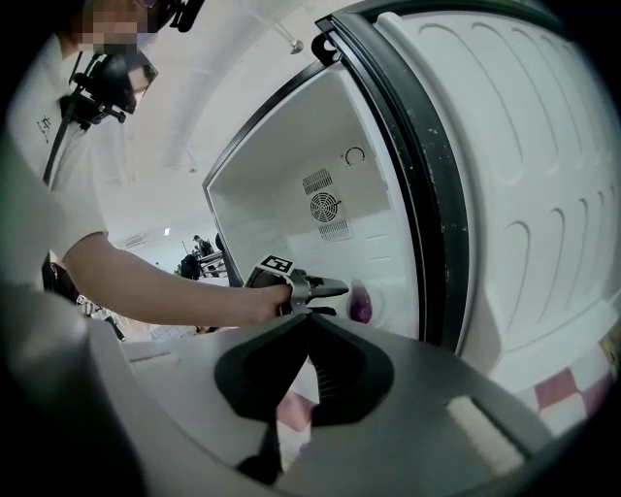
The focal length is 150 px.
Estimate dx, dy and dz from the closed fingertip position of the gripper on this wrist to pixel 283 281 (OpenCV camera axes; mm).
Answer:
(-42, 14, 158)

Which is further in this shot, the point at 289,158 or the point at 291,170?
the point at 291,170

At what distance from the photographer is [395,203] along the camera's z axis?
0.139 meters

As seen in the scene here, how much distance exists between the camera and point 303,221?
1.543 ft

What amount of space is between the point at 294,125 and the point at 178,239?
522.4 cm

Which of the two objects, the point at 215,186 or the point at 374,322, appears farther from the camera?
the point at 215,186

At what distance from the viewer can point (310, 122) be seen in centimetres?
21.3

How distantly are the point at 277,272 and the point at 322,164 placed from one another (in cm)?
30.9

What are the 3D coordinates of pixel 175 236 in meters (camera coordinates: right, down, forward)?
(-4.049, -0.277, 3.476)

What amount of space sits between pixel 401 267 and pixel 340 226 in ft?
0.664

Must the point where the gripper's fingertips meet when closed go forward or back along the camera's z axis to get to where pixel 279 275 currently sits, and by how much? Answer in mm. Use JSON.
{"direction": "forward", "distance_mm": 151}

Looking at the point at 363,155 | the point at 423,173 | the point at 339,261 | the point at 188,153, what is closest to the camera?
the point at 423,173

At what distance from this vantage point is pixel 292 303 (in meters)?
0.238

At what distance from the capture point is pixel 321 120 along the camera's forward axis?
0.699ft

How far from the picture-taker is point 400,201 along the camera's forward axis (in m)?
0.133

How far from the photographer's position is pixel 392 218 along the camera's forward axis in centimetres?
32.9

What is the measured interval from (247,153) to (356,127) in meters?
0.227

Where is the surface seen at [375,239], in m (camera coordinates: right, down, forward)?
(0.175, -0.017, 0.371)

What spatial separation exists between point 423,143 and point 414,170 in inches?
0.78

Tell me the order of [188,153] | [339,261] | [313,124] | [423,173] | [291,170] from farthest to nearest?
[188,153], [339,261], [291,170], [313,124], [423,173]

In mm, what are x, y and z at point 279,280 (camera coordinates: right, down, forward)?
(-56, 64, 264)

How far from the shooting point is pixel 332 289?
11.91 inches

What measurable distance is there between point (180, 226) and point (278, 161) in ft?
16.238

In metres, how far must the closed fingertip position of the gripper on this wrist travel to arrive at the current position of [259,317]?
0.155

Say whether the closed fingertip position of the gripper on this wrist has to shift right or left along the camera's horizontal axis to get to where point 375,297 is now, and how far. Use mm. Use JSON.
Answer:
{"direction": "right", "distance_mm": 174}

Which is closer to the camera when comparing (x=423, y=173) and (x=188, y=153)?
(x=423, y=173)

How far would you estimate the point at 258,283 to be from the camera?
267 mm
